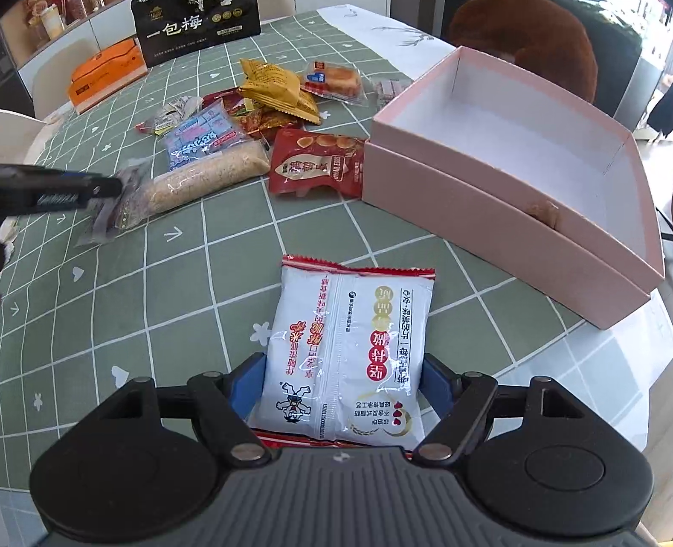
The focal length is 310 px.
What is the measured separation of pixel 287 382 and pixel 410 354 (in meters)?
0.05

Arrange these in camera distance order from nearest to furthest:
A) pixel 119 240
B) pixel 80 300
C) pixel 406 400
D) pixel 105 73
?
pixel 406 400 < pixel 80 300 < pixel 119 240 < pixel 105 73

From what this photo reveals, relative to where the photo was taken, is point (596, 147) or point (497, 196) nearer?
point (497, 196)

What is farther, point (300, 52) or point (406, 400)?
point (300, 52)

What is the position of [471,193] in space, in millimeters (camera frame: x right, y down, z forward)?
(73, -44, 159)

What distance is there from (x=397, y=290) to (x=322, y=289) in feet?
0.12

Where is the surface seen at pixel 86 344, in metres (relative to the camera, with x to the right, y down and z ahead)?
(-0.178, 0.049, 0.171)

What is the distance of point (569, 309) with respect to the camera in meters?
0.17

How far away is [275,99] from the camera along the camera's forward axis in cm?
25.4

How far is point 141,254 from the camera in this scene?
207mm

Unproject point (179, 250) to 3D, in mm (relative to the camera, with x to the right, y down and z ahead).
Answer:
(-111, -17, 207)

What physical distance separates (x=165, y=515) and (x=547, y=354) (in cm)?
19.9

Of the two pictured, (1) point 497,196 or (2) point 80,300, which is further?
(2) point 80,300

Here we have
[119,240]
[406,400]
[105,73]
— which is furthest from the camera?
[105,73]

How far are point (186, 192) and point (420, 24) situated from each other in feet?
10.95

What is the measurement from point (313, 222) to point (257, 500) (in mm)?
185

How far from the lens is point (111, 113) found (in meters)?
0.35

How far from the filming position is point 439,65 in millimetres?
212

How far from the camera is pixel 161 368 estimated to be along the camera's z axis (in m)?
0.16

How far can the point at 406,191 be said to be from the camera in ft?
0.61

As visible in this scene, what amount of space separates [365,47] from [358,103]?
18.9cm

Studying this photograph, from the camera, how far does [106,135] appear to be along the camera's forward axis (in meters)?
0.32

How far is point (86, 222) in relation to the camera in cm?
23.3
